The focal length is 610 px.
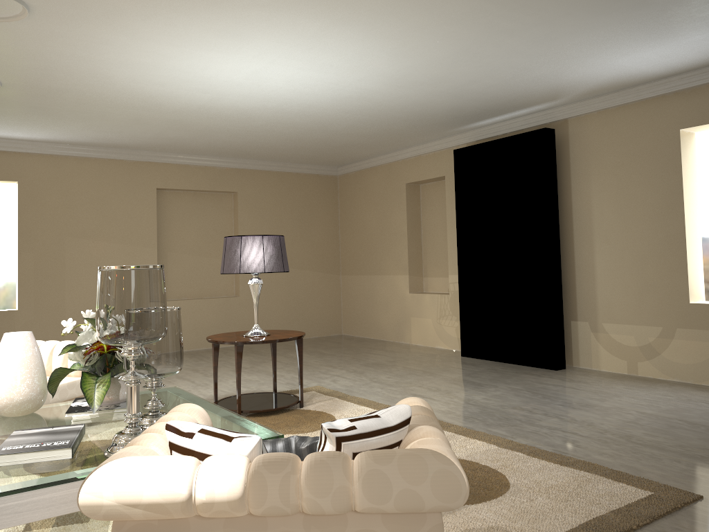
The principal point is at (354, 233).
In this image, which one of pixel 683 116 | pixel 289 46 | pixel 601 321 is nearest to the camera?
pixel 289 46

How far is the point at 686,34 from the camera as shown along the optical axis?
387 centimetres

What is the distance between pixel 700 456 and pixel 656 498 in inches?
27.5

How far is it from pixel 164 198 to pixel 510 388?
4.74m

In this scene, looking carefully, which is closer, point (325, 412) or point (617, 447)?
point (617, 447)

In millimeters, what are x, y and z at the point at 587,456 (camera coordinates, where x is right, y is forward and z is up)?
(1143, 3008, -1097)

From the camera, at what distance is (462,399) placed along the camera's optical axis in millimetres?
4341

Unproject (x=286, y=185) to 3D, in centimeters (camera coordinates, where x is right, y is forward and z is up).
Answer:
(-91, 824, 63)

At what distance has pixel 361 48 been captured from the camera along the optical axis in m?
3.97

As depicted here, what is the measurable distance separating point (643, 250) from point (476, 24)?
253cm

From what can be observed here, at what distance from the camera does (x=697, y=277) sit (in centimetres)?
476

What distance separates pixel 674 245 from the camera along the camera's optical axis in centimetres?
477

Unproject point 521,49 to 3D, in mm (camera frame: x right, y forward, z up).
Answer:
(1108, 4063, 1216)

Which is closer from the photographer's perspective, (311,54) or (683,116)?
(311,54)

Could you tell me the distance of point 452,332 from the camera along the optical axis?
22.3ft

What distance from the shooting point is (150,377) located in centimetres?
244

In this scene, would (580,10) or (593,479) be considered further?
(580,10)

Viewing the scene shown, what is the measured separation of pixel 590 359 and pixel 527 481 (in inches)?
118

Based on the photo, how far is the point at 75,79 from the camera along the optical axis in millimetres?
4439

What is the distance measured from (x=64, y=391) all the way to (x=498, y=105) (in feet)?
13.5

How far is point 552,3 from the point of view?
3353 millimetres

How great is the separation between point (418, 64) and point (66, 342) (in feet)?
9.69

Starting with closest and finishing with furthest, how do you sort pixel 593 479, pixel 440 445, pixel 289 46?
pixel 440 445
pixel 593 479
pixel 289 46
